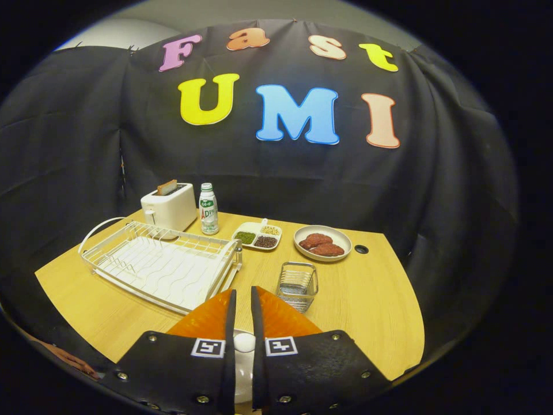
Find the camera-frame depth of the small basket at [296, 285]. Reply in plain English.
Seen from the camera, the small basket at [296, 285] lies at a depth of 39.3 cm.

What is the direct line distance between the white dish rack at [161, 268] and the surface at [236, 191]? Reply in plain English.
The actual distance between the white dish rack at [161, 268] and the surface at [236, 191] is close to 52.2 cm.

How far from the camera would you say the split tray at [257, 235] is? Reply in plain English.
Looking through the camera, the split tray at [257, 235] is about 63.2 cm away.

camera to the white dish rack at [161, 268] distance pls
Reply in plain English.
The depth of the white dish rack at [161, 268] is 40.3 cm.

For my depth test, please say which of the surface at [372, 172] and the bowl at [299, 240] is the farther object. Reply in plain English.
Of the two, the surface at [372, 172] and the bowl at [299, 240], the farther is the surface at [372, 172].

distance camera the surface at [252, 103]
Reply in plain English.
The surface at [252, 103] appears at a camera distance of 68.1 cm.

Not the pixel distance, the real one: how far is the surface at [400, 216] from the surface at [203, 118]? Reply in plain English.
The segment joining the surface at [400, 216] and the surface at [203, 118] has a length of 106.0 cm.

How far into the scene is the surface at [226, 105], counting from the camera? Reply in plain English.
From where the picture was taken, the surface at [226, 105] is about 68.9 cm away.

